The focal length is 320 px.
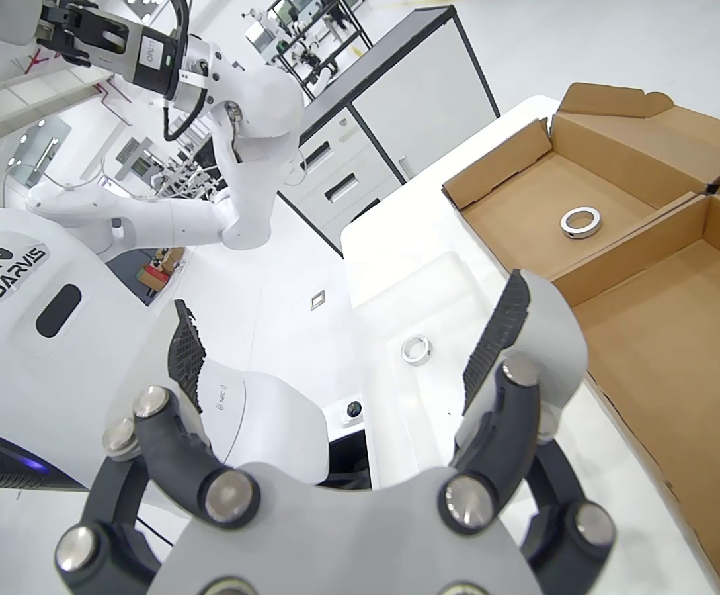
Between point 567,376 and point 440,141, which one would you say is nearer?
point 567,376

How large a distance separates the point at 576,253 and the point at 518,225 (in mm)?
116

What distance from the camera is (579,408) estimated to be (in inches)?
13.54

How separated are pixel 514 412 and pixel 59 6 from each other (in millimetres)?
411

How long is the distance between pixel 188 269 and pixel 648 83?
581.4cm

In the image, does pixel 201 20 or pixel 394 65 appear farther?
pixel 201 20

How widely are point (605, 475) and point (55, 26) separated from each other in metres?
0.63

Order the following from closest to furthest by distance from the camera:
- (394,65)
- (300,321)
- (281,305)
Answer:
(394,65)
(300,321)
(281,305)

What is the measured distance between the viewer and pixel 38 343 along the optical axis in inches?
11.24

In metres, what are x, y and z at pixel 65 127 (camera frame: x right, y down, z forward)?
(-5.027, -2.874, 4.845)

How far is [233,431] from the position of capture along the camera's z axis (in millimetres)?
451

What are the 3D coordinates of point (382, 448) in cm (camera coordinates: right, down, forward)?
(2.6, 21.0, 44.8)

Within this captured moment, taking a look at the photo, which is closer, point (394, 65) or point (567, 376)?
point (567, 376)

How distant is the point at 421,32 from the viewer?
79.7cm

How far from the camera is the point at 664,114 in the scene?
1.826ft

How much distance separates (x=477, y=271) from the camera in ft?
1.75

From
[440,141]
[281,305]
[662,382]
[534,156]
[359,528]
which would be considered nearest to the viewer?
[359,528]

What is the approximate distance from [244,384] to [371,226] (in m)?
0.52

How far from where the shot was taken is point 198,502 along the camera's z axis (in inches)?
2.19

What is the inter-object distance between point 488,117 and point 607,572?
111.9cm

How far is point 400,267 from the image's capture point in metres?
0.68

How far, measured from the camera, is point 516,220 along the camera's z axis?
21.32 inches

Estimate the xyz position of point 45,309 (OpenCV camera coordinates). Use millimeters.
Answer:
(-318, 13, 300)
